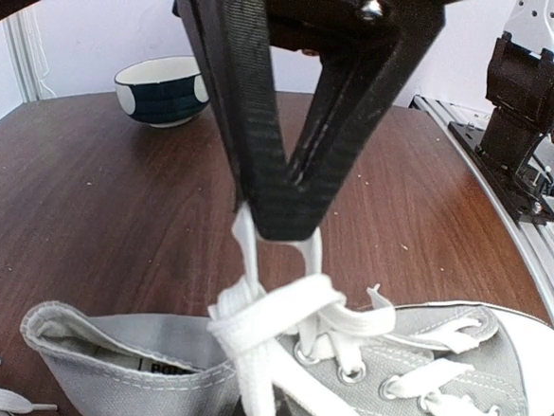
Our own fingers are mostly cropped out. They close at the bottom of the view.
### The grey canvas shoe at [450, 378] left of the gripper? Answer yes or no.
no

